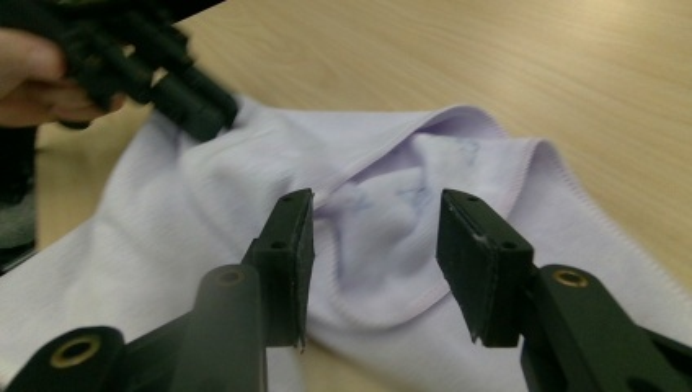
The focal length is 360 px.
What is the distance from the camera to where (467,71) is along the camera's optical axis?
0.279 meters

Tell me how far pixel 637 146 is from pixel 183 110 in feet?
0.897

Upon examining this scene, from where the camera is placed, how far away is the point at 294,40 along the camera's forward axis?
0.370 metres

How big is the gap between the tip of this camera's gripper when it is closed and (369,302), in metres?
0.083

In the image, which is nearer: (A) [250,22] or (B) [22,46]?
(B) [22,46]

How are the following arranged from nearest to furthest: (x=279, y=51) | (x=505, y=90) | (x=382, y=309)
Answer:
(x=382, y=309) → (x=505, y=90) → (x=279, y=51)

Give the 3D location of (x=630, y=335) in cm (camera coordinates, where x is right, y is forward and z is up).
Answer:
(4.2, 5.2, -2.1)

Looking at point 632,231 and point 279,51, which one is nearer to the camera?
point 632,231

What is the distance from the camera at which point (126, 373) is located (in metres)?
0.055

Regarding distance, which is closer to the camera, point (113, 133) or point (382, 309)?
point (382, 309)

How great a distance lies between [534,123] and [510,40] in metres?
0.105

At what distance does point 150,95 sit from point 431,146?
176mm

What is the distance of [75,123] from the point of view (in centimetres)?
24.4

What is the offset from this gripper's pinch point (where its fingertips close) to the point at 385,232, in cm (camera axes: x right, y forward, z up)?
(1.3, 8.3, -1.4)

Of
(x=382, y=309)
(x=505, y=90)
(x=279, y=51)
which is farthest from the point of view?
(x=279, y=51)

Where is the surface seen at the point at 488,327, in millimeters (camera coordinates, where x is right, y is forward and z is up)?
(30, 74, -28)

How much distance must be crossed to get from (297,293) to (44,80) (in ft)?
0.775

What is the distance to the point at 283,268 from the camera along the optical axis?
7.4 cm

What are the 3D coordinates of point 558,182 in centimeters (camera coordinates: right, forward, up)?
(12.3, 20.3, 0.8)

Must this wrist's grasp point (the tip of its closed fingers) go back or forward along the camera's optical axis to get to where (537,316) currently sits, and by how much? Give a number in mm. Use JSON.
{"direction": "back", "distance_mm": 46}

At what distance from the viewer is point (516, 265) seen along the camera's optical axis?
0.070 m

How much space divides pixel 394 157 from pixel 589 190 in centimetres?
11.1

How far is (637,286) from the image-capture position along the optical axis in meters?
0.163

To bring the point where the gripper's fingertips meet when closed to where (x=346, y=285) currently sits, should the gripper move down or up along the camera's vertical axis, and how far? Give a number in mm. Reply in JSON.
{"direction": "down", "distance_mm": 41}

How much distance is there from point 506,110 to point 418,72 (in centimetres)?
8.1

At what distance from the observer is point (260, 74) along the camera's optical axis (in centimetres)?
34.0

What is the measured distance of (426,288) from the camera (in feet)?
0.585
